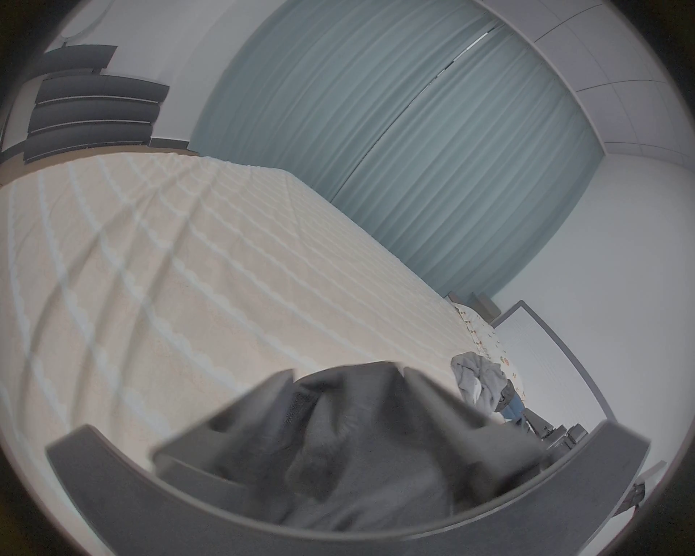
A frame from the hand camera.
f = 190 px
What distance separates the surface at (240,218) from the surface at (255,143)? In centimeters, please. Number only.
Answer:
144.3
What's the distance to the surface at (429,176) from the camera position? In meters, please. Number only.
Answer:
1.227
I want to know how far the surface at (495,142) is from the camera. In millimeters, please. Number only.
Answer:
1003
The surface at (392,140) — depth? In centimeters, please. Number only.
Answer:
116.0
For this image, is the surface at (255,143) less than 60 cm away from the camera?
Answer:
no
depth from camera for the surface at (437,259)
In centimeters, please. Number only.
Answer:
148.7
